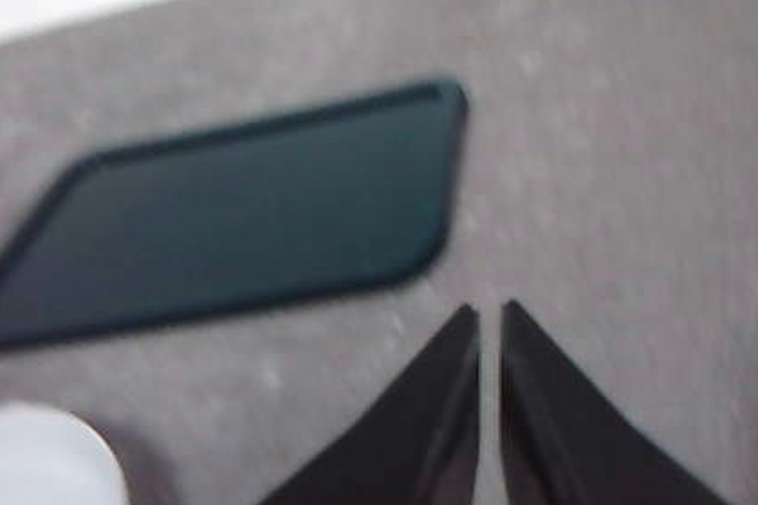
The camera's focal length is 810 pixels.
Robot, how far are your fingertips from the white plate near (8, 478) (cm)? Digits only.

29.2

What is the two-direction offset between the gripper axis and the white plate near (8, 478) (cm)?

18.8 left, 16.9 down

